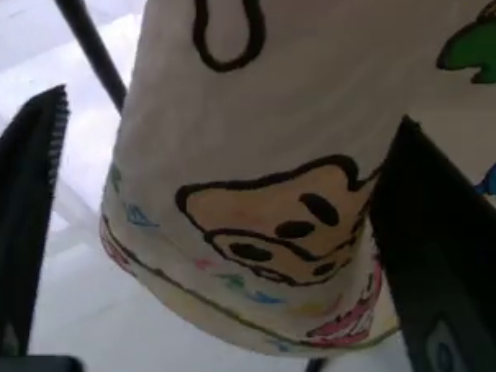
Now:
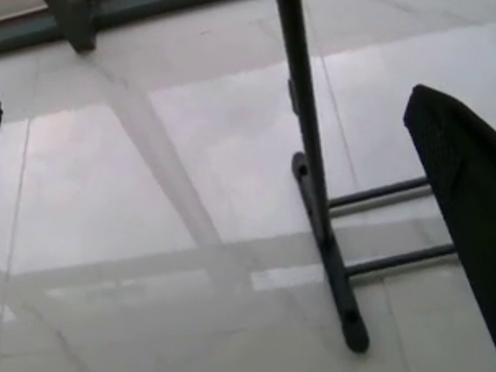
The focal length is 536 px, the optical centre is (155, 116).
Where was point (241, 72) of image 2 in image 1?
[60, 49]
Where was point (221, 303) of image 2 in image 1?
[87, 284]
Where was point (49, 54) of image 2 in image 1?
out of view
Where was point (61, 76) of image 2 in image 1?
out of view
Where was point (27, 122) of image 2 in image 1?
out of view
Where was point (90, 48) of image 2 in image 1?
out of view
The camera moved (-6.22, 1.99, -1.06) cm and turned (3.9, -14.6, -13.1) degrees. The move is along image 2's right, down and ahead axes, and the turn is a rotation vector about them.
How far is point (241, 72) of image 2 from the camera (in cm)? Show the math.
Same point in image 1: (60, 49)
Lens distortion: small
Without the rotation = (60, 49) rotated by (-3.9, 14.6, 13.1) degrees = (210, 82)
Shift in x = 210 - 241 = -31 px
Pixels from centre = 210 - 155 = 55 px
Depth = (focal length × move right - pixels from centre × move ahead) / shift = (536 × (-6.22) - 55 × (-1.06)) / (-31) = (-3333.92 - (-58.3)) / (-31) = -3275.62 / (-31) = 105.7 cm
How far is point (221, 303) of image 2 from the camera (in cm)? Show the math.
Same point in image 1: (87, 284)
Lens distortion: small
Without the rotation = (87, 284) rotated by (-3.9, 14.6, 13.1) degrees = (182, 319)
Shift in x = 182 - 221 = -39 px
Pixels from centre = 182 - 155 = 27 px
Depth = (focal length × move right - pixels from centre × move ahead) / shift = (536 × (-6.22) - 27 × (-1.06)) / (-39) = (-3333.92 - (-28.62)) / (-39) = -3305.3 / (-39) = 84.8 cm
